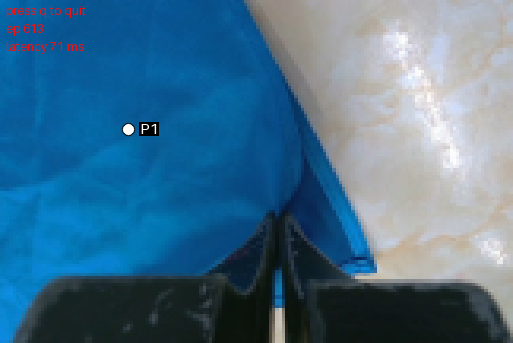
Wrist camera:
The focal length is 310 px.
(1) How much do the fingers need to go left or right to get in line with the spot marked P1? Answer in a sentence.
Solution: With respect to the gripper tips, the lateral displacement of the spot marked P1 is 7.6 centimetres left.
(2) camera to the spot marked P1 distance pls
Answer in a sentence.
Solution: Measured from the camera, the spot marked P1 is 15.4 centimetres away.
